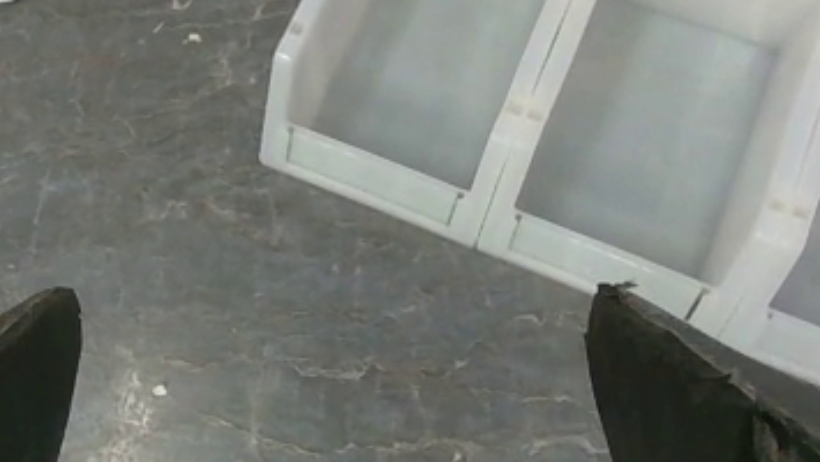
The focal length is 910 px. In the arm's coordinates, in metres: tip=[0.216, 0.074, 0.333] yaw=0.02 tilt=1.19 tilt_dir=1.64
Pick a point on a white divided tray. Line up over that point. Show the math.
White divided tray: pixel (694, 8)
Spot straight below the gripper: (412, 424)
Offset right in the picture ≈ 0.159 m
Offset up in the picture ≈ 0.213 m
Picture right, in the arm's axes = (cos(yaw), sin(yaw)) = (cos(0.02), sin(0.02)) = (1.000, 0.020)
Picture up, in the arm's axes = (-sin(yaw), cos(yaw)) = (-0.020, 1.000)
Move = offset right · picture right + offset up · picture up = 0.159 · (1.000, 0.020) + 0.213 · (-0.020, 1.000) = (0.155, 0.216) m
New position = tip + move = (0.216, 0.074) + (0.155, 0.216) = (0.371, 0.290) m
Length of the move = √(0.155² + 0.216²) = 0.266 m
Lined up before moving (within 0.02 m)? 0.266 ≥ 0.02, so no
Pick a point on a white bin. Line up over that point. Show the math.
White bin: pixel (682, 123)
Spot straight below the gripper: (412, 424)
Offset right in the picture ≈ 0.150 m
Offset up in the picture ≈ 0.154 m
Picture right, in the arm's axes = (cos(yaw), sin(yaw)) = (cos(0.02), sin(0.02)) = (1.000, 0.020)
Picture up, in the arm's axes = (-sin(yaw), cos(yaw)) = (-0.020, 1.000)
Move = offset right · picture right + offset up · picture up = 0.150 · (1.000, 0.020) + 0.154 · (-0.020, 1.000) = (0.147, 0.157) m
New position = tip + move = (0.216, 0.074) + (0.147, 0.157) = (0.363, 0.231) m
Length of the move = √(0.147² + 0.157²) = 0.215 m
Lined up before moving (within 0.02 m)? 0.215 ≥ 0.02, so no
